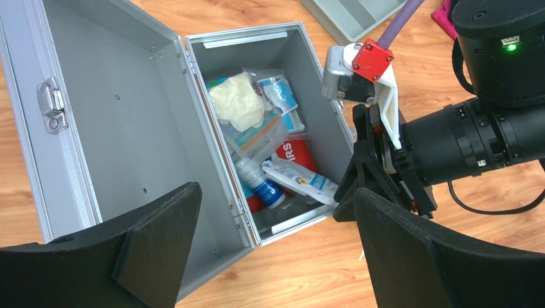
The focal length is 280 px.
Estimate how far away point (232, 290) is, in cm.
37.1
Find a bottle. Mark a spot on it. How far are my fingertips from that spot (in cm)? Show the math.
Where the fingertips would meet: at (276, 191), depth ≈ 14.9 cm
Bottle: at (265, 188), depth ≈ 37.3 cm
Forward = object depth - fingertip depth = 37.3 - 14.9 = 22.4 cm
Right of the fingertips ≈ -1.5 cm
Down from the fingertips ≈ 2.4 cm
Total distance = √(forward² + right² + down²) = √(22.4² + (-1.5)² + 2.4²) = 22.6 cm
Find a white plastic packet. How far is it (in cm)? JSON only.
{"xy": [288, 173], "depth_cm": 35.5}
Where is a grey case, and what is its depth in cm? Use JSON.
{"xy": [119, 135], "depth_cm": 22.5}
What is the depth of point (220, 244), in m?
0.28
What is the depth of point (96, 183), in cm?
18.8
